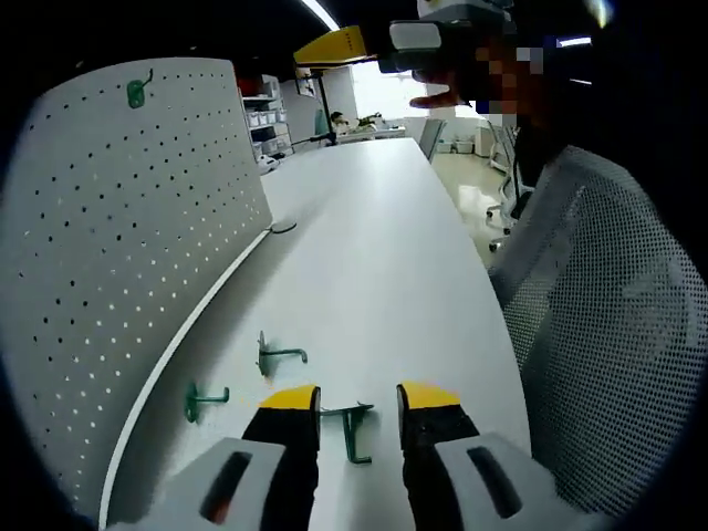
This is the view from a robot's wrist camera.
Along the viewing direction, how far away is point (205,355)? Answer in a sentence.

The depth is 8.3 inches.

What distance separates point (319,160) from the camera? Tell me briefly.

Depth: 43.7 inches.

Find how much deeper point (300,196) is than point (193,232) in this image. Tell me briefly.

by 13.6 inches

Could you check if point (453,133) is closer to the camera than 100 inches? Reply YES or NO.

NO.

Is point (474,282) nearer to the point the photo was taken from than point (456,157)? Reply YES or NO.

YES.

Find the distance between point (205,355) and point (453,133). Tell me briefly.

About 243.3 inches apart.

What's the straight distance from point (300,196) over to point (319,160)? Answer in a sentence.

It comes to 24.8 inches.

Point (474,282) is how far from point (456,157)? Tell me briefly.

213.2 inches

